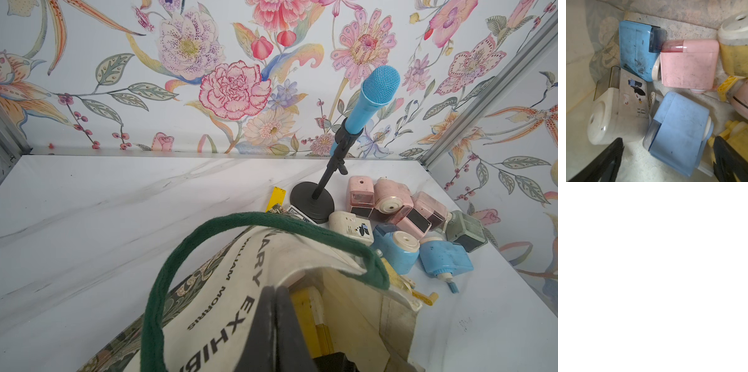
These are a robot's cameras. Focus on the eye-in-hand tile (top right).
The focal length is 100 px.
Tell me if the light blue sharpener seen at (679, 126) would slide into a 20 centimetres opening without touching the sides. Yes.
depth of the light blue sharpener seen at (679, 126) 12.3 centimetres, roughly.
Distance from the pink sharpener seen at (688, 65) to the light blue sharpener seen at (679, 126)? Just about 7.4 centimetres.
